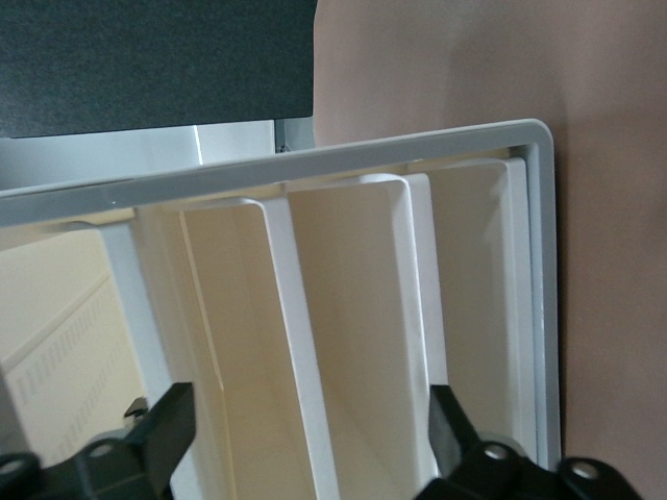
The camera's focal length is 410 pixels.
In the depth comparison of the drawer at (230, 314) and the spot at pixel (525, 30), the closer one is the spot at pixel (525, 30).
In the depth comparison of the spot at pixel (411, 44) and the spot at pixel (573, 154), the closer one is the spot at pixel (573, 154).
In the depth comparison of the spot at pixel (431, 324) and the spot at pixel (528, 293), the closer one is the spot at pixel (431, 324).
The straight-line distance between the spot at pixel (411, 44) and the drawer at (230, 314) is 390mm.
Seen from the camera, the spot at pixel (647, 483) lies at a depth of 207mm.
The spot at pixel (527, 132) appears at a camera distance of 211mm.
